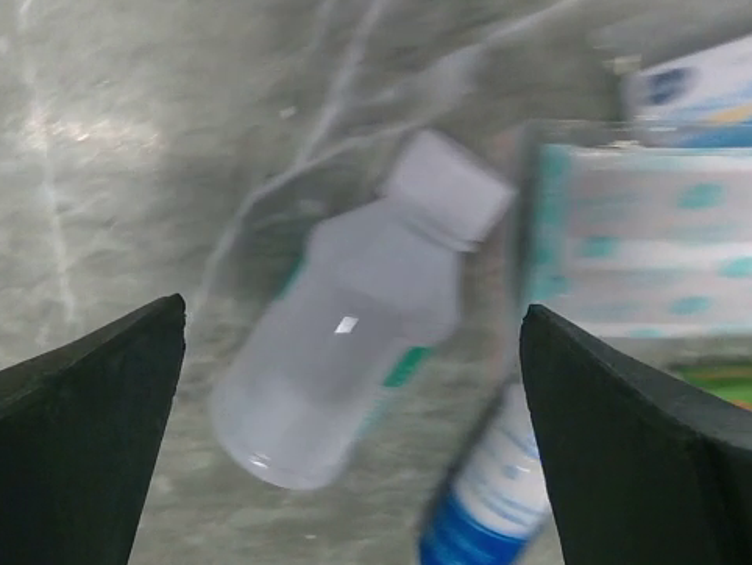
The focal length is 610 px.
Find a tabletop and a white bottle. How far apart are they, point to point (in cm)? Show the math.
Tabletop: pixel (67, 50), depth ≈ 15.7 cm
White bottle: pixel (339, 372), depth ≈ 15.6 cm
Difference across the image ≈ 10.9 cm
Depth difference = 15.7 − 15.6 = 0.1 cm
Total distance = √(difference across the image² + depth difference²) = √(10.9² + 0.1²) = 10.9 cm
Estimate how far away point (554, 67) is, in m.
0.173
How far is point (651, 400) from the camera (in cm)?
8.6
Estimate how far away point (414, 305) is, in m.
0.152
